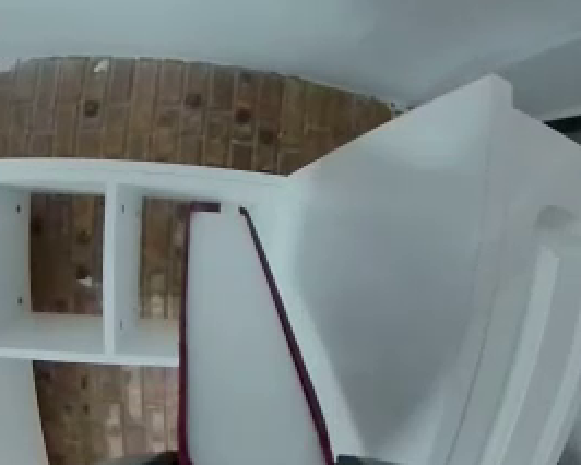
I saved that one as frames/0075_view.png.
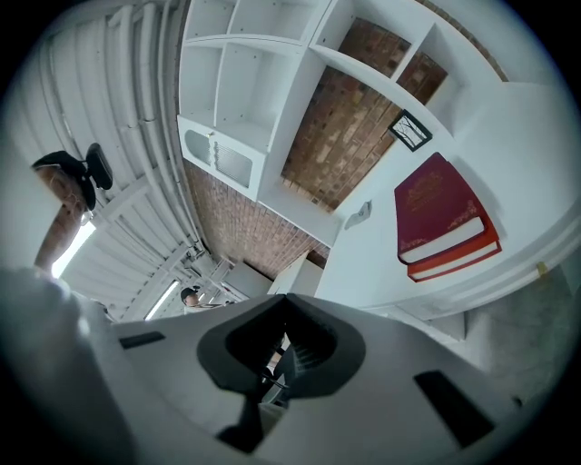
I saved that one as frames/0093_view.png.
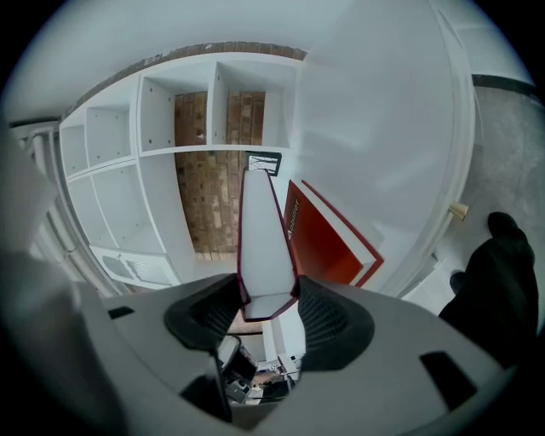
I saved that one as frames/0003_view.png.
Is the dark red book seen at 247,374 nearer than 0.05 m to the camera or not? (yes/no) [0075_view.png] No
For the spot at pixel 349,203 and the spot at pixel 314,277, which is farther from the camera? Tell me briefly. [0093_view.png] The spot at pixel 314,277 is further away.
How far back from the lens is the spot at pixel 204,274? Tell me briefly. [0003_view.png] I'd estimate 0.708 m.
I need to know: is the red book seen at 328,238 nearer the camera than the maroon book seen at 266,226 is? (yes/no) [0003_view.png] No
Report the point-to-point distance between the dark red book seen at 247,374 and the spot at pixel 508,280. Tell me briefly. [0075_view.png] Straight line: 0.138 m.
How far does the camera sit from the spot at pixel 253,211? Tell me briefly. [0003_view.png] Somewhere near 0.126 m.
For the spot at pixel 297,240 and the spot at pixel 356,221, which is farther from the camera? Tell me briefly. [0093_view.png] I think the spot at pixel 297,240.
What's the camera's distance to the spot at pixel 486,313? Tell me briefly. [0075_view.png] Its depth is about 0.150 m.
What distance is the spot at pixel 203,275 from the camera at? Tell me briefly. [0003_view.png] 0.702 m from the camera.
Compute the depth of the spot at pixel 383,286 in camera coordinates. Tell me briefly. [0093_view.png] 0.286 m, roughly.
